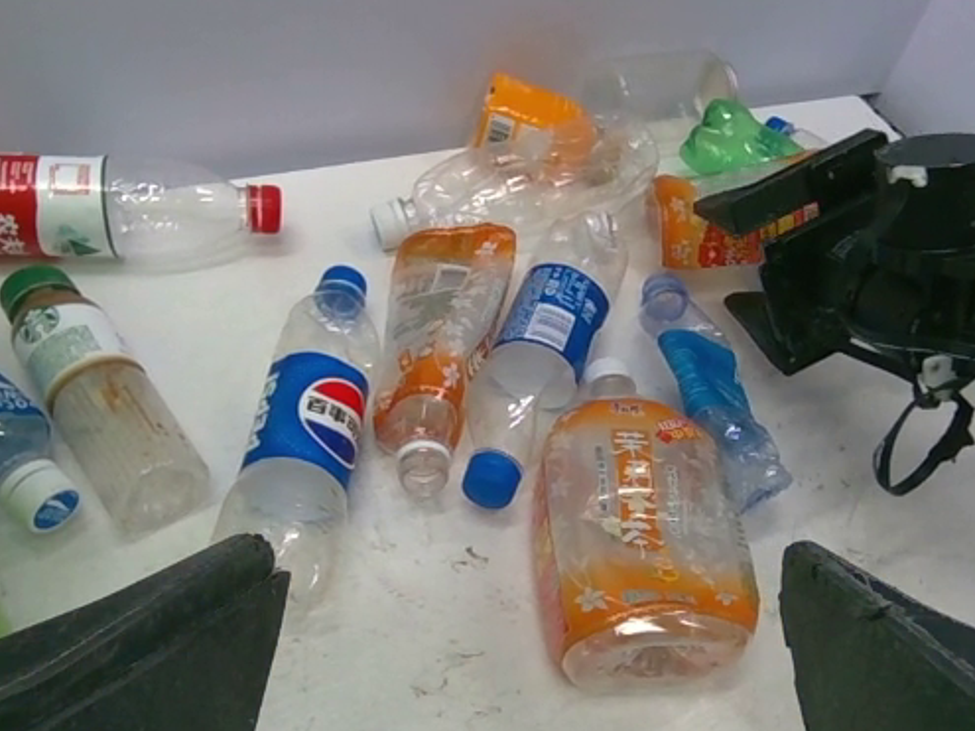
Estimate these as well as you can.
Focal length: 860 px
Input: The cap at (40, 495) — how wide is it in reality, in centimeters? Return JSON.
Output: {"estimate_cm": 3.3}
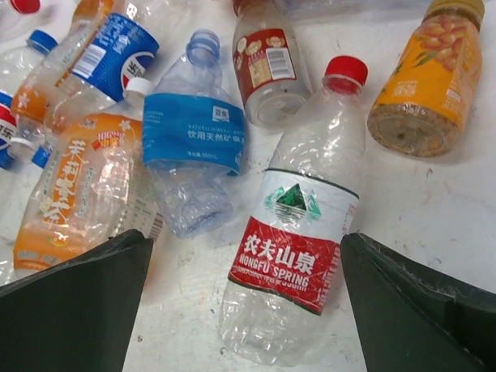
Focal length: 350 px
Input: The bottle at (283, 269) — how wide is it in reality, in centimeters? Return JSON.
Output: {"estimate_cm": 6.5}
